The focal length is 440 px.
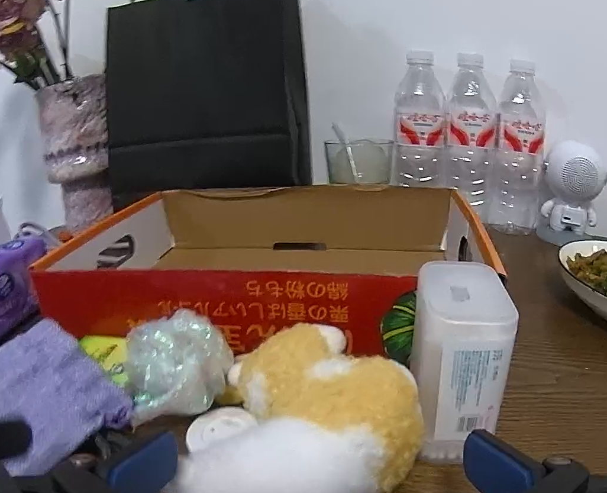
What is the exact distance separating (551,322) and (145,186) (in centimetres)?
48.9

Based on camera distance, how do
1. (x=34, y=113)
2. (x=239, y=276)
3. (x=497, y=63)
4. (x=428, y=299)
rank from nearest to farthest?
(x=428, y=299) < (x=239, y=276) < (x=497, y=63) < (x=34, y=113)

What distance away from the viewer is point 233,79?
0.485 metres

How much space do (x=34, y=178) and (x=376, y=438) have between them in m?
0.835

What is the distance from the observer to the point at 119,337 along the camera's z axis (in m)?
0.288

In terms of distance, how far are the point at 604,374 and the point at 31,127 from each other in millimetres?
921

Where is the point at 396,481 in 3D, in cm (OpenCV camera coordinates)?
(3.9, 9.6, 16.1)

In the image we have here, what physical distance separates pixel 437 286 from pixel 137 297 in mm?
187

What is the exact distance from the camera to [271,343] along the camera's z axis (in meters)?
0.217

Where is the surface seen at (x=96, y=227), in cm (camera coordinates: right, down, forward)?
(-19.1, -2.4, 37.8)

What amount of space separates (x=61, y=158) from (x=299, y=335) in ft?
1.702

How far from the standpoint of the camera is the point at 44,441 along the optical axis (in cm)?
17.5

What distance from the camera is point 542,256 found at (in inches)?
17.79

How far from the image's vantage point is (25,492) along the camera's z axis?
0.213ft

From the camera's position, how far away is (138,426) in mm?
218

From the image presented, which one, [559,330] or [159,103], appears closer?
[559,330]

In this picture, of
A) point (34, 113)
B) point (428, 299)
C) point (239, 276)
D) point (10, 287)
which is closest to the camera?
point (428, 299)

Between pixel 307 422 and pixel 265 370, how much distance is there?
0.162ft

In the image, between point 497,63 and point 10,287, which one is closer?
point 10,287

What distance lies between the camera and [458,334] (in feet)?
0.561

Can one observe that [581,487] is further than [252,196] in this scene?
No

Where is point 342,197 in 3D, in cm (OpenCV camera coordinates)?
(4.0, -5.2, 45.7)

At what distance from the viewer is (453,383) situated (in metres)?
0.175
